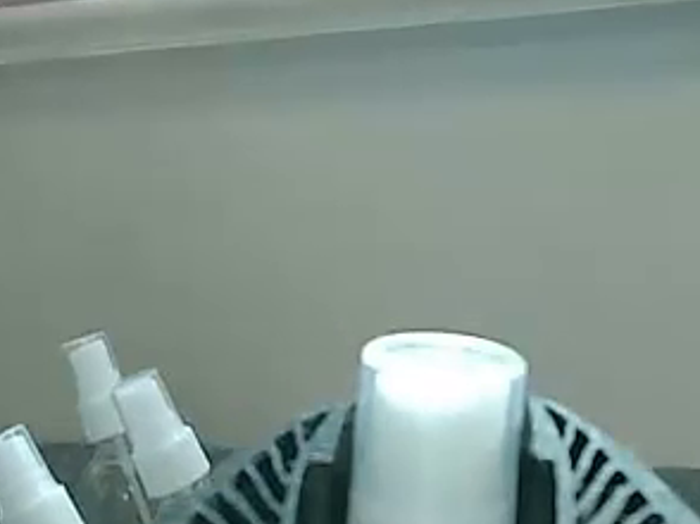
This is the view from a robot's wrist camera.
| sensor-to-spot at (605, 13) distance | 46 cm |
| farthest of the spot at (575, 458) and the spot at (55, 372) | The spot at (55, 372) |
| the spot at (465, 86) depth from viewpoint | 51 cm |
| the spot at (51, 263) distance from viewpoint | 66 cm |
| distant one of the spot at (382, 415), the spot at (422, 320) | The spot at (422, 320) |
